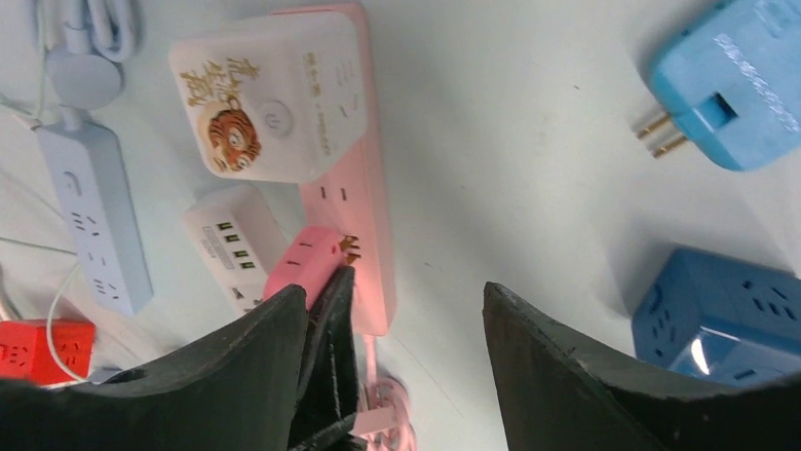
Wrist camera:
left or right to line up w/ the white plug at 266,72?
left

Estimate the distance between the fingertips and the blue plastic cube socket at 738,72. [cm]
15.8

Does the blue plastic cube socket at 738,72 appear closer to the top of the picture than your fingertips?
yes

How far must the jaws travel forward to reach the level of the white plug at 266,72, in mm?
61

